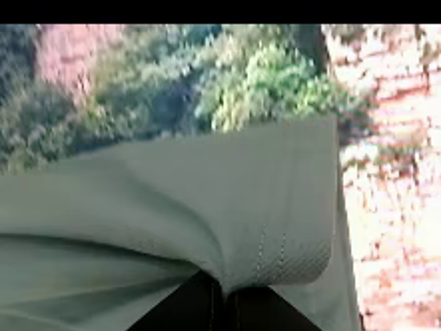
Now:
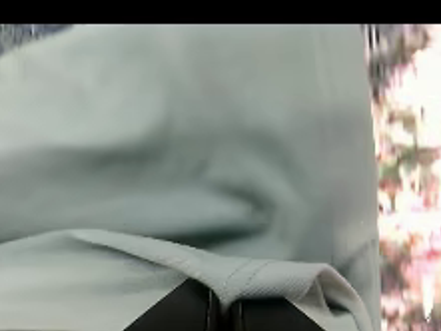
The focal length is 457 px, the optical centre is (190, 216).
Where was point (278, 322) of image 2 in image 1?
on the gripper
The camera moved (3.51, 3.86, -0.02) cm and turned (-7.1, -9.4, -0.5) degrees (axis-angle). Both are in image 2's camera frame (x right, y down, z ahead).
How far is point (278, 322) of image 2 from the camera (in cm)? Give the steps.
Match in image 1: it moves with the camera, so can't triangulate
Depth ≈ 12.0 cm
